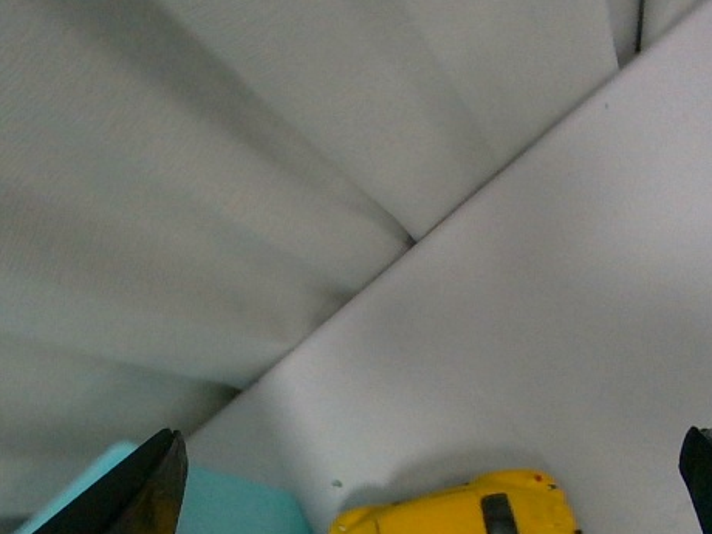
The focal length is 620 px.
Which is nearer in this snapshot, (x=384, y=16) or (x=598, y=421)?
(x=384, y=16)

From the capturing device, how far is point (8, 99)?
16.4 centimetres

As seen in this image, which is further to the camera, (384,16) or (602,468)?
(602,468)

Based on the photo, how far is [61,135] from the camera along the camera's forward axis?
0.179 m

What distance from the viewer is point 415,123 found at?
0.239 m

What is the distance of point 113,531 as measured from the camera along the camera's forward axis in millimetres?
75

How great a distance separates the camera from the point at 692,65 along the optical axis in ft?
0.907

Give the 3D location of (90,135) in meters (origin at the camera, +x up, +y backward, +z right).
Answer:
(0.038, -0.183, -0.077)

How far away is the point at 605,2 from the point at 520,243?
0.345 ft

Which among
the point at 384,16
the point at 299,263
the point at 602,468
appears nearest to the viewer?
the point at 384,16

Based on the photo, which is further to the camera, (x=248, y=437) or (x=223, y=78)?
(x=248, y=437)

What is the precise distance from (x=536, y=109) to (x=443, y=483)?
0.565 ft

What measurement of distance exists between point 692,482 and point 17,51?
173 mm

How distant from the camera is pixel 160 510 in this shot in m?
0.088

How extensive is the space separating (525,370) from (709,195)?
0.345 feet

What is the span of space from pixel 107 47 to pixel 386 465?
0.206m

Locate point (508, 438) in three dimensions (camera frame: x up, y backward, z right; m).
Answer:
(-0.073, -0.259, 0.065)

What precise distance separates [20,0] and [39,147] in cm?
4.2

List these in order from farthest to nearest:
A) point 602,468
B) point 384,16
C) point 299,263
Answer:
point 299,263
point 602,468
point 384,16

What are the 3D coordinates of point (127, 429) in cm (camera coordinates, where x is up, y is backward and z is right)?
(-8.5, -31.8, -11.9)

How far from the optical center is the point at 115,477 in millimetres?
83

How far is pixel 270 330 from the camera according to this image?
12.34 inches

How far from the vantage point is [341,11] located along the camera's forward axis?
18.1 centimetres
